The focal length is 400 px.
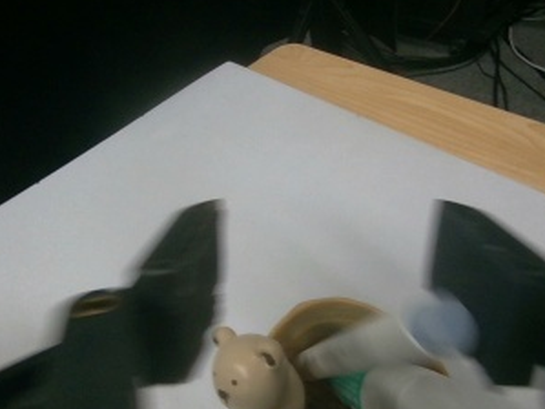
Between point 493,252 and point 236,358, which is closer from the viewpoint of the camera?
point 493,252

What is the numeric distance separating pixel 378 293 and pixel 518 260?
183 millimetres

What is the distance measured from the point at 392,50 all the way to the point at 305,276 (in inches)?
53.55

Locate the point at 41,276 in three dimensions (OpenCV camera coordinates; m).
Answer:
(-0.180, 0.056, 0.313)

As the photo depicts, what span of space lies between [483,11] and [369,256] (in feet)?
4.406

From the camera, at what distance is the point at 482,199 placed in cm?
27.4

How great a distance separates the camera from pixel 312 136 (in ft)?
1.176

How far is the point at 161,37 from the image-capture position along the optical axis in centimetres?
81.7

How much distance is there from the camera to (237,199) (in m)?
0.324

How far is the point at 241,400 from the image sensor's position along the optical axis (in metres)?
0.127

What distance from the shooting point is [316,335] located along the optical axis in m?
0.176

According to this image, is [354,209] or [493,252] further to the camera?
[354,209]

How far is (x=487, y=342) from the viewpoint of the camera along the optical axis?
0.073 metres

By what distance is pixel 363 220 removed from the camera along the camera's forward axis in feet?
0.936

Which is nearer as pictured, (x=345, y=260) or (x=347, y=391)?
(x=347, y=391)

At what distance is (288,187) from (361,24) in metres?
1.231

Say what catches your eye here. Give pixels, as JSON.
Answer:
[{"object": "green band", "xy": [350, 391]}]

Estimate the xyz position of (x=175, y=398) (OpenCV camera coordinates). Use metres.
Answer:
(-0.055, 0.112, 0.228)
